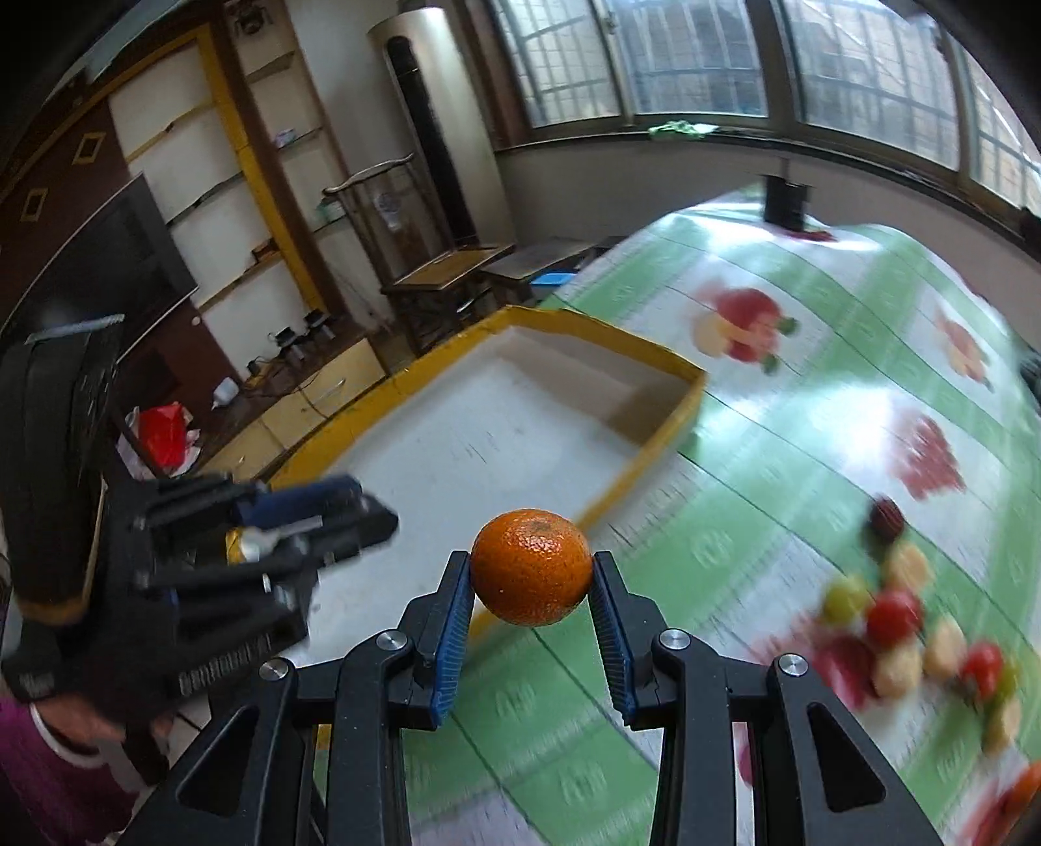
Can you tell me whether the yellow-rimmed tray or the orange at 529,559 is closer to the camera? Answer: the orange
Planning a pinch grasp: is the orange at 529,559 narrower than the 0.06 m finger gap? Answer: yes
